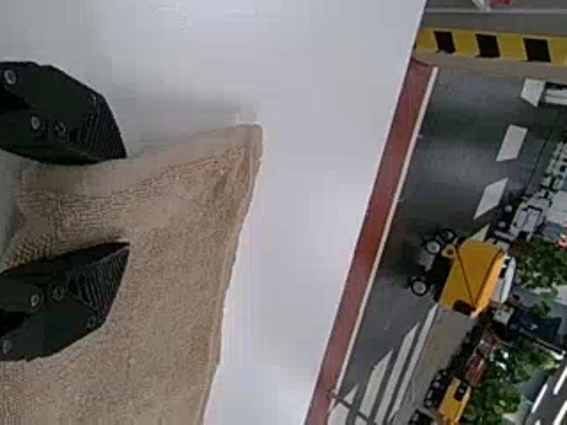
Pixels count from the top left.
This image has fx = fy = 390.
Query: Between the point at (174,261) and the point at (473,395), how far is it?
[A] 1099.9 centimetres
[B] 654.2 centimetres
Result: [A]
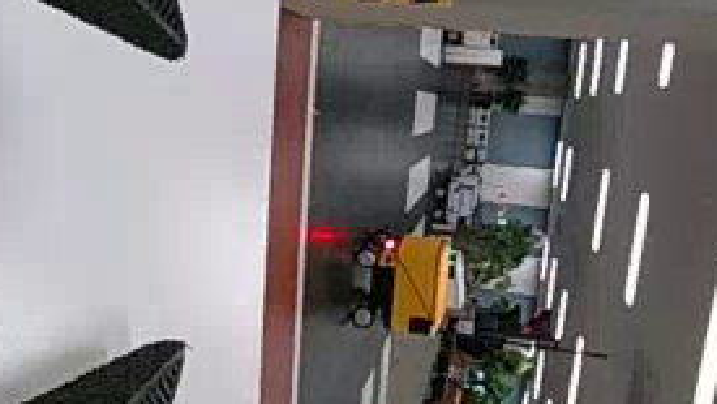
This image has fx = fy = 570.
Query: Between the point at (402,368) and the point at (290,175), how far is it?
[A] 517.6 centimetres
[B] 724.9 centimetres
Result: [A]
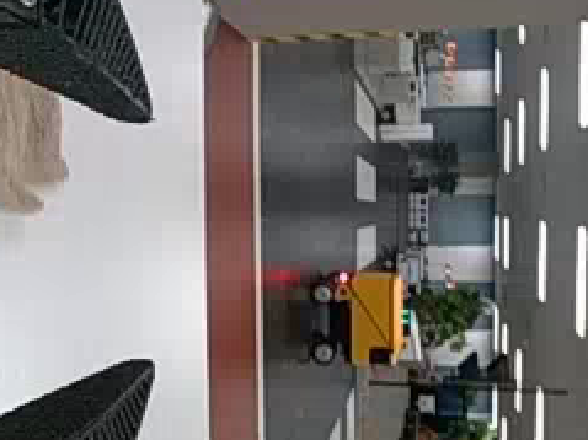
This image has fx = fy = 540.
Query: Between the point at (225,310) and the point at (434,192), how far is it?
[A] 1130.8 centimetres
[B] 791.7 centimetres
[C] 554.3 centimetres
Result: [A]
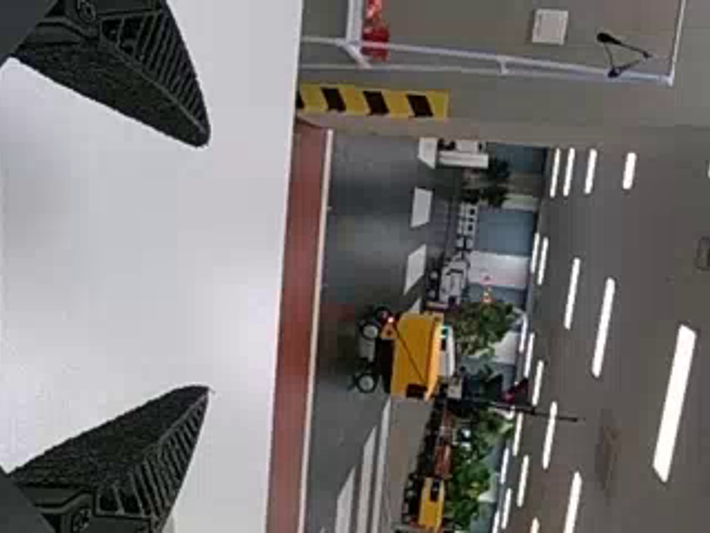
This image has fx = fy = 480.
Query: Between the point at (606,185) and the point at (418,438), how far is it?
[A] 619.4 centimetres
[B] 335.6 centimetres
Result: [A]
